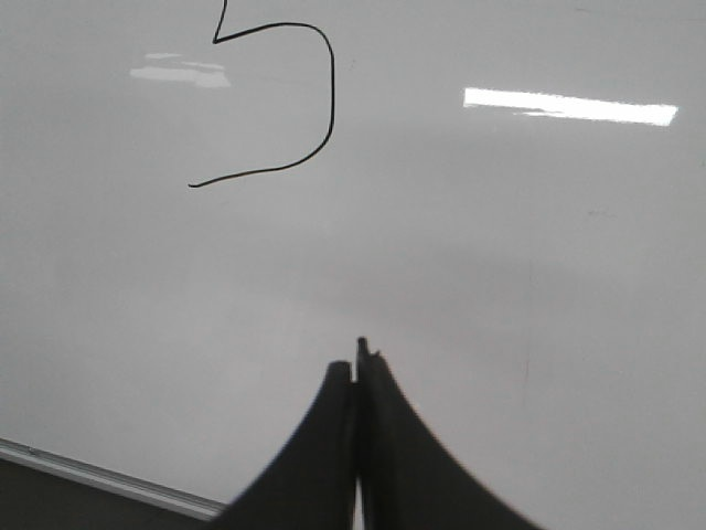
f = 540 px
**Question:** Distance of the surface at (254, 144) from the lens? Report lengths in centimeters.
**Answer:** 33.5

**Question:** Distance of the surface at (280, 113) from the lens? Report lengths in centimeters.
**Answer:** 32.7

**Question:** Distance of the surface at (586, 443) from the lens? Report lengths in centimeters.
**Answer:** 30.8

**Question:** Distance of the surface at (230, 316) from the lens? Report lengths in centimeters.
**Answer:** 35.9

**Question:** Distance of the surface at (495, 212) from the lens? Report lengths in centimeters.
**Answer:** 30.3

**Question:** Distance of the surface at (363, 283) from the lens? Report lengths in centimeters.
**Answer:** 33.1

